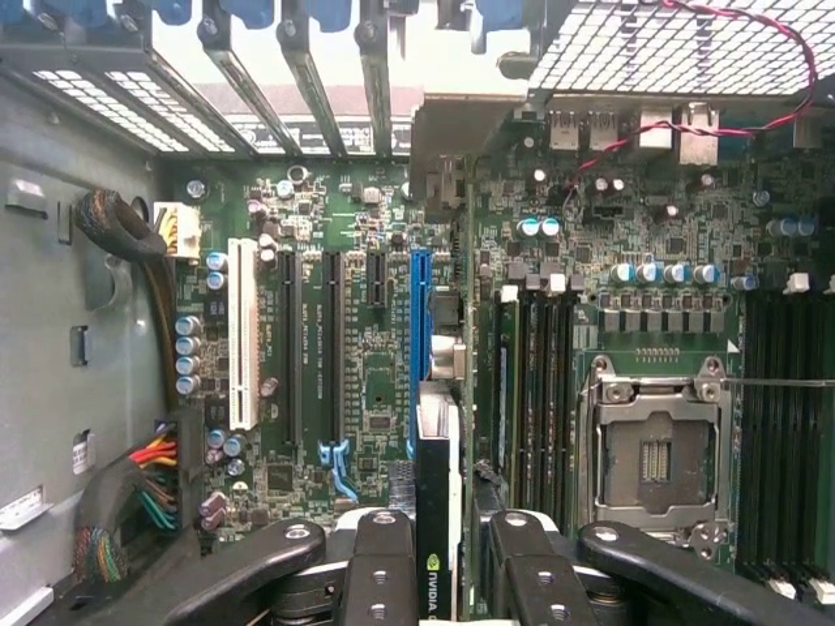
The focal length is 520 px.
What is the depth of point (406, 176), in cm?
24.2
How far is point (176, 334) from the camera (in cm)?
23.8
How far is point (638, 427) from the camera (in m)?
0.248
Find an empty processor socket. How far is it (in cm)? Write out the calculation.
Location: (655, 455)
Edges: (656, 530), (662, 375)
Apparent size = sqrt((662 - 656)**2 + (530 - 375)**2) = 155 px
Real size ~ 7.7 cm
Distance = focal length * real size / apparent size = 520 * 7.7 / 155 = 25.8 cm
